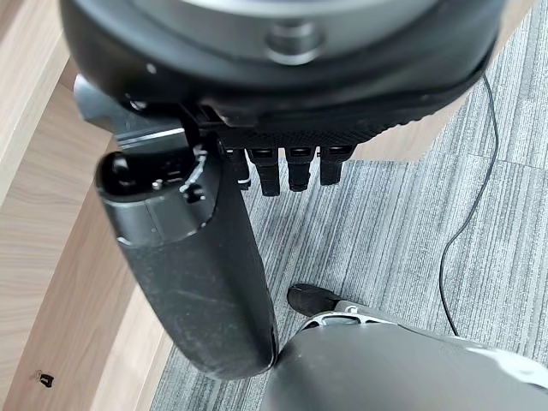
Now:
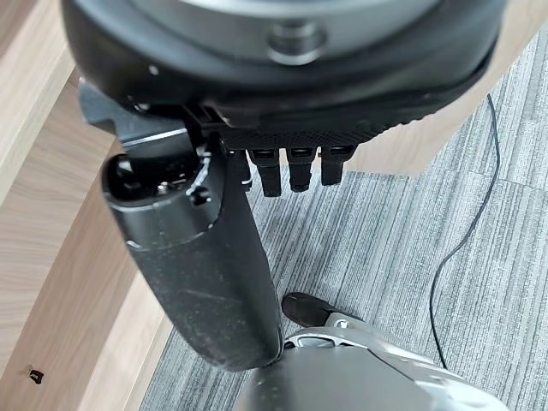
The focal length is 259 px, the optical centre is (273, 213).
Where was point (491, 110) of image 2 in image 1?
[487, 91]
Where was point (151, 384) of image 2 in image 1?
[162, 382]
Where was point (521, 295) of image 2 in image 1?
[526, 275]
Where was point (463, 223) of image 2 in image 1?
[465, 206]
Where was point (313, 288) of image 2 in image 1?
[318, 279]
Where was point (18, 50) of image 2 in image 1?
[8, 49]
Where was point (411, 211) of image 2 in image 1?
[412, 197]
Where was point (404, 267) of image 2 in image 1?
[408, 253]
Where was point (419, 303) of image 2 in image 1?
[425, 288]
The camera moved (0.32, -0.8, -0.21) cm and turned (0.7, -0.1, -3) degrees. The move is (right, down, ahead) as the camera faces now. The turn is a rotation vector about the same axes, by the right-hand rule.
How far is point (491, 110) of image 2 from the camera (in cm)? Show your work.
In image 1: (487, 91)
Lens distortion: small
Without the rotation = (487, 91) rotated by (-0.7, 0.1, 3) degrees = (493, 106)
Disparity in y = 106 − 110 = -4 px, too small to triangulate
Estimated depth ≈ 60.5 cm
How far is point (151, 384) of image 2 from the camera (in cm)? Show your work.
In image 1: (162, 382)
Lens distortion: small
Without the rotation = (162, 382) rotated by (-0.7, 0.1, 3) degrees = (153, 380)
Disparity in y = 380 − 384 = -4 px, too small to triangulate
Estimated depth ≈ 49.7 cm
